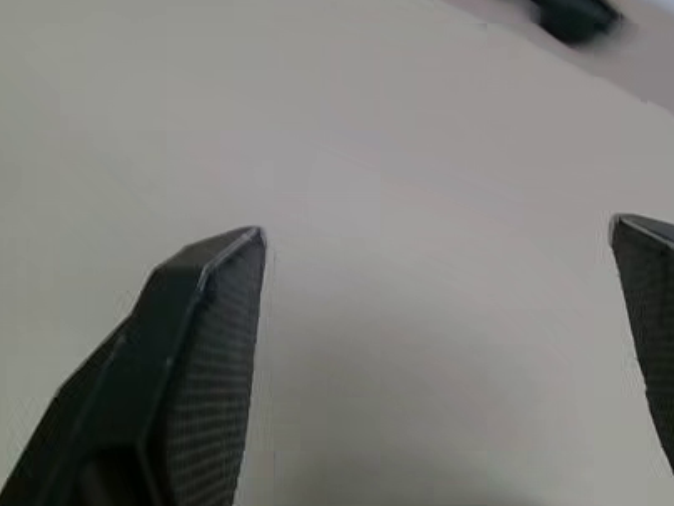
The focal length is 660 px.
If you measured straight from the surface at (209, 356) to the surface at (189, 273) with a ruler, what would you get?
1.0 centimetres
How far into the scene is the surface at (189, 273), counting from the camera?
7.6 centimetres
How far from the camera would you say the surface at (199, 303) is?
7.2 centimetres
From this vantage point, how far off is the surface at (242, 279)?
8.7 centimetres
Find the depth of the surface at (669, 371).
8.0 centimetres
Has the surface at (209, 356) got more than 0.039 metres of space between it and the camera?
yes
